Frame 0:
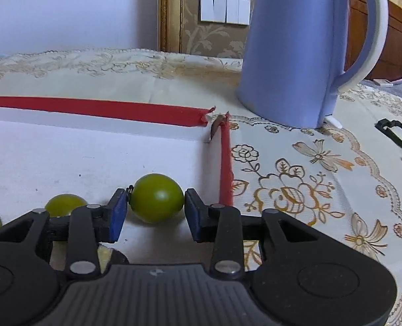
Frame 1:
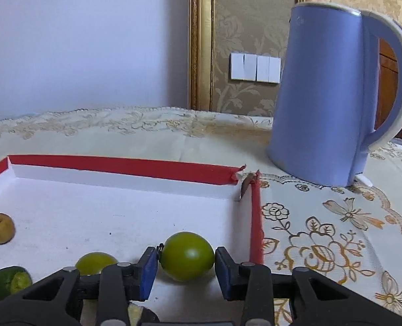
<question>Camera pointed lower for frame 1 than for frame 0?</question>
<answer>no</answer>
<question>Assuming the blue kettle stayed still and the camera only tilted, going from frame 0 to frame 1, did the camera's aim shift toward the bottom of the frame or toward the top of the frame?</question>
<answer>toward the top of the frame</answer>
